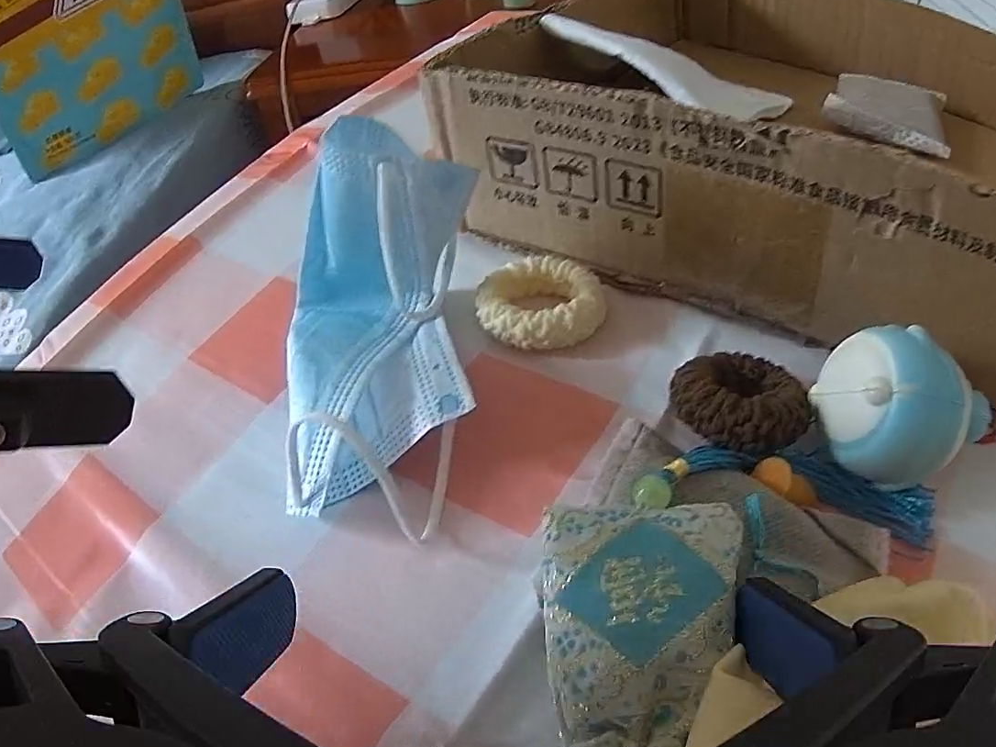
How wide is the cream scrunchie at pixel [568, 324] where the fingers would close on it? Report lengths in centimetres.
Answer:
Maybe 4.5 centimetres.
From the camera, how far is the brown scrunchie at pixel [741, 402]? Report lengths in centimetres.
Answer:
Its depth is about 18.4 centimetres.
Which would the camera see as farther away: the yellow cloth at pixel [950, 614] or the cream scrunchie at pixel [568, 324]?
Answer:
It's the cream scrunchie.
